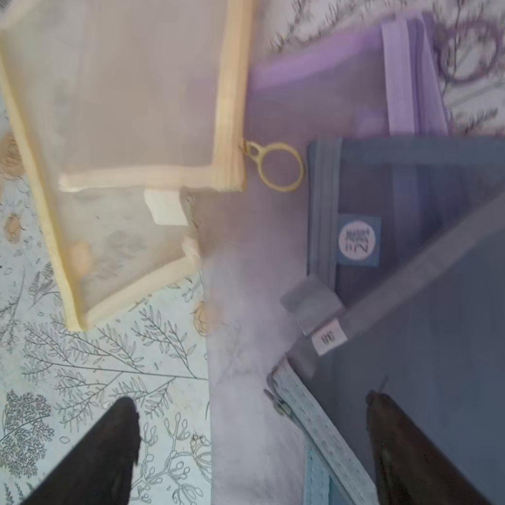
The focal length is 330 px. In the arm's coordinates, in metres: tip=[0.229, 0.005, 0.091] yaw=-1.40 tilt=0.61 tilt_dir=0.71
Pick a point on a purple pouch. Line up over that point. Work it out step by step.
Purple pouch: at (321, 86)
Spot straight below the gripper: (295, 358)
Offset right in the image ≈ 0.009 m
Offset up in the image ≈ 0.128 m
Image right, in the arm's axes = (cos(yaw), sin(yaw)) = (cos(-1.40), sin(-1.40)) = (0.170, -0.985)
Image up, in the arm's axes = (-sin(yaw), cos(yaw)) = (0.985, 0.170)
Move = offset right × image right + offset up × image up = 0.009 × (0.170, -0.985) + 0.128 × (0.985, 0.170) = (0.128, 0.013) m
Goal = tip + move = (0.229, 0.005) + (0.128, 0.013) = (0.357, 0.018) m
Length of the move = √(0.128² + 0.013²) = 0.129 m
Lined up before the move (within 0.02 m)? 0.129 ≥ 0.02, so no
